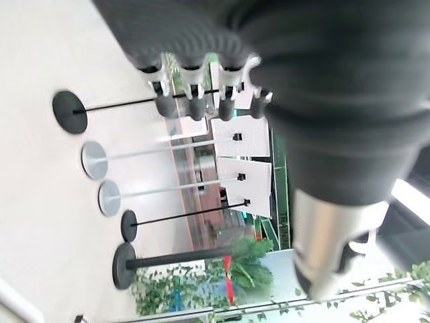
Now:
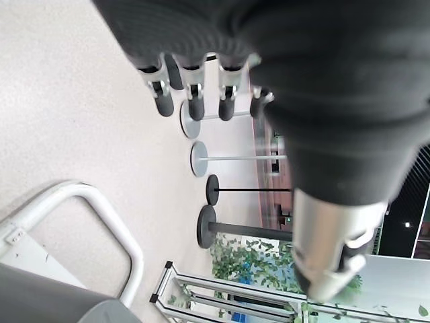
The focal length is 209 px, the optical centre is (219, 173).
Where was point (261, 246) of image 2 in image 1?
[181, 271]
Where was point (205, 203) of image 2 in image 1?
[121, 241]
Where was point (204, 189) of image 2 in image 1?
[118, 227]
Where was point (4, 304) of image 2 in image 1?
out of view
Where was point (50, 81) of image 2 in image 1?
out of view
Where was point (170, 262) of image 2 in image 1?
[81, 316]
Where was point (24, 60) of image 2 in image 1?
out of view
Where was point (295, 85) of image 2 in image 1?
on the gripper
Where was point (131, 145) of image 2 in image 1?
[14, 200]
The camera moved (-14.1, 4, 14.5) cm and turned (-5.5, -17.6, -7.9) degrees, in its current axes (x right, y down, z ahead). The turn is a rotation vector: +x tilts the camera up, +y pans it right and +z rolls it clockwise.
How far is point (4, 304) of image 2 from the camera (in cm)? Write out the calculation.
In image 1: out of view, so can't triangulate
Estimated depth: about 19.7 cm
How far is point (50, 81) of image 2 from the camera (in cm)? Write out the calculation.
In image 1: out of view, so can't triangulate
Estimated depth: about 56.9 cm
